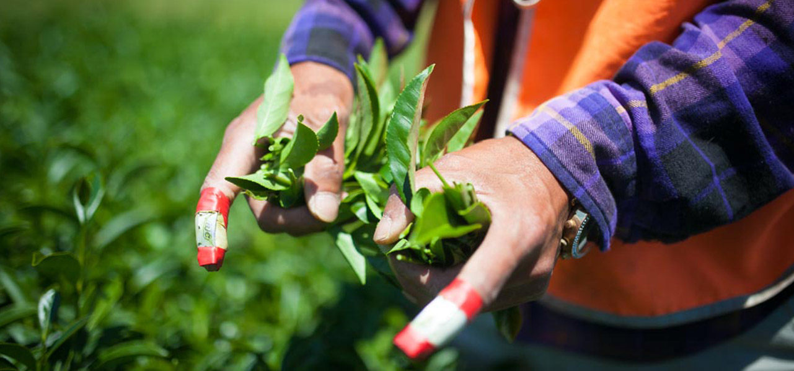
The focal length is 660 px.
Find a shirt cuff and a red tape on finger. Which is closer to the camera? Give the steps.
Shirt cuff: pixel (579, 149), depth ≈ 36.3 cm
Red tape on finger: pixel (440, 320), depth ≈ 29.1 cm
Depths: 29.1 < 36.3
Answer: red tape on finger
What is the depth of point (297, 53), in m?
0.472
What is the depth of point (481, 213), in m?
0.329
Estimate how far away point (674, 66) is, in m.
0.389
